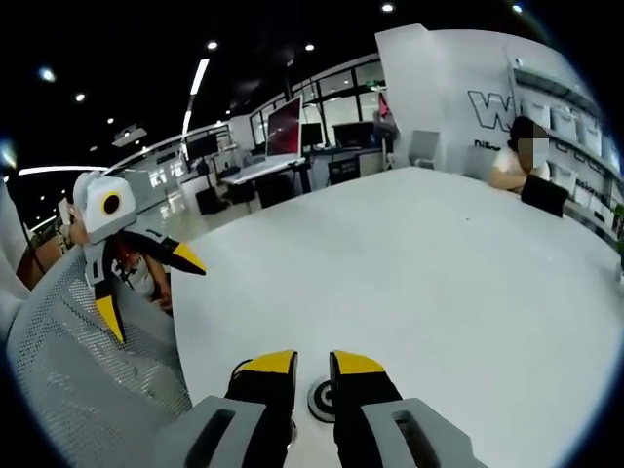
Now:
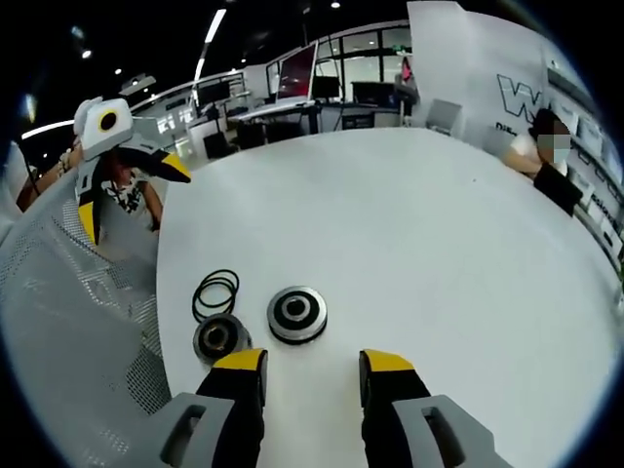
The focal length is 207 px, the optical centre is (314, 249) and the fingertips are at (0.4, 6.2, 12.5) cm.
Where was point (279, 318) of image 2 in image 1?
[318, 401]
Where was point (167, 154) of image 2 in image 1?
[175, 241]
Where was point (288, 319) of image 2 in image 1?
[323, 403]
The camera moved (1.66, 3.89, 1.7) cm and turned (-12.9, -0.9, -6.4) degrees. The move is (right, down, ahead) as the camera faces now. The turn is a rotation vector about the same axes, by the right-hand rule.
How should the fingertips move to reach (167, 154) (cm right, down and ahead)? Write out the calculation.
Same point in image 1: (175, 241)
Lens distortion: too large to triangulate
Depth by eye ≈ 18.5 cm
Right of the camera ≈ -17.9 cm
Down from the camera ≈ -11.6 cm
Offset = (right, down, depth) − fingertips = (-17.9, -11.6, 18.5) − (0.4, 6.2, 12.5) = (-18.3, -17.8, 6.0) cm
Between the fingers? no
